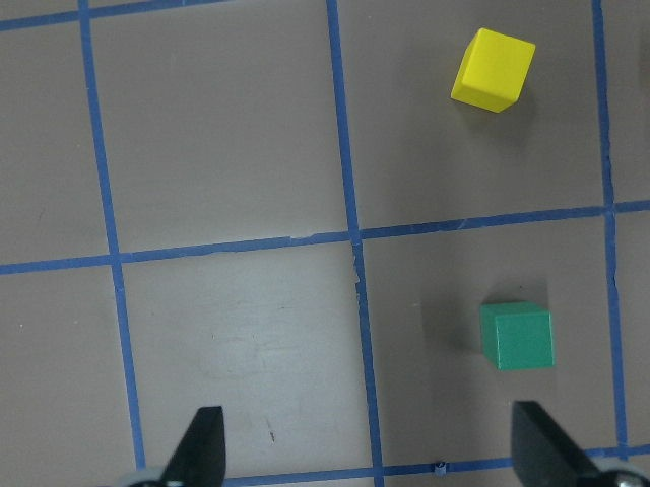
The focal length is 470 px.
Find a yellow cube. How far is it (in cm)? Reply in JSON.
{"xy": [495, 65], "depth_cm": 39.5}
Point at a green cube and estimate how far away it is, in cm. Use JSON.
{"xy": [515, 329], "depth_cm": 41.0}
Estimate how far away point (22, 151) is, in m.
0.468
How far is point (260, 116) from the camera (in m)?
0.456
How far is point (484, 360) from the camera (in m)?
0.463
